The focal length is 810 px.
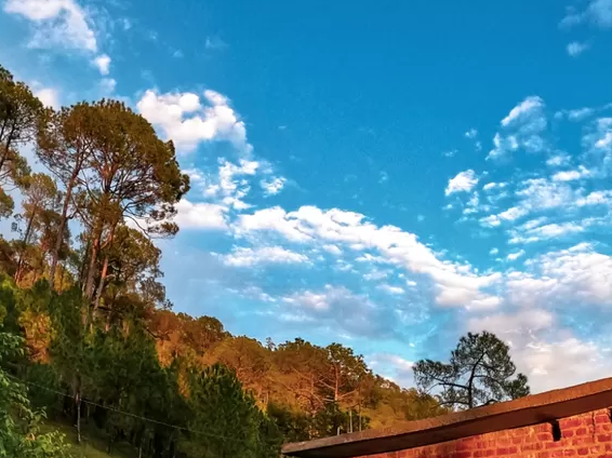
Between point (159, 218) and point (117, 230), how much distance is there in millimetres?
1932

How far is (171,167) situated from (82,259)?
23.4ft

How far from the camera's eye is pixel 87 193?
36386 mm

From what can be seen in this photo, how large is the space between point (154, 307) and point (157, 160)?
1116cm

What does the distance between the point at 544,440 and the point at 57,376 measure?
23309 mm

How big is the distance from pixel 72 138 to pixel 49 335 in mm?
9474

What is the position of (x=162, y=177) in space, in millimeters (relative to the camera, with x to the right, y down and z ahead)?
(-6279, -2147, 36774)

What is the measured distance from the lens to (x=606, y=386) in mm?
8596

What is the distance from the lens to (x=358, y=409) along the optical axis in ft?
121

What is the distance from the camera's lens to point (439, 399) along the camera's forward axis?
35.6 metres

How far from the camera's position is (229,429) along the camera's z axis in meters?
28.9

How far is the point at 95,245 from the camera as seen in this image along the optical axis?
3687cm

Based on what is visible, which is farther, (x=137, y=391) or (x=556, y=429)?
(x=137, y=391)

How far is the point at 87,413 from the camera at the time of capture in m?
31.3

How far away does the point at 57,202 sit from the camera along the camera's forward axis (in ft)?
131

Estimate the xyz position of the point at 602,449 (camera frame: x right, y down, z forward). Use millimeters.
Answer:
(3406, 2540, 8847)

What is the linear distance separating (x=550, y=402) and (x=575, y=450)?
710 mm

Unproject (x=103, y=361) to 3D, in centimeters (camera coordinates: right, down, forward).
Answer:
(-772, 516, 3120)

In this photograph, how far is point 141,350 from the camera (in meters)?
32.3

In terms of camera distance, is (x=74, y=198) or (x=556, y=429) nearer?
(x=556, y=429)
